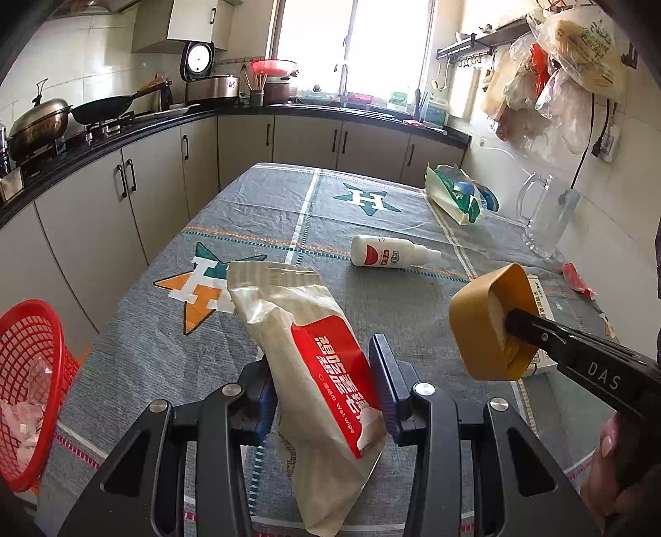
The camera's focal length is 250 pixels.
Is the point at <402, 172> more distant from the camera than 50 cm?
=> yes
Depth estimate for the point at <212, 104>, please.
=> approximately 111.2 cm
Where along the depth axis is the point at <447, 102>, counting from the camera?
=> approximately 129.3 cm
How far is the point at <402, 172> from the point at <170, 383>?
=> approximately 143.1 cm
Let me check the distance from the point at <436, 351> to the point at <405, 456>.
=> approximately 9.0 cm
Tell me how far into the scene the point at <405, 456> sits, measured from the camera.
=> approximately 11.7 cm
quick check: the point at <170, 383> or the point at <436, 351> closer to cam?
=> the point at <170, 383>
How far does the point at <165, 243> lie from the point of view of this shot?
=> approximately 102.1 cm
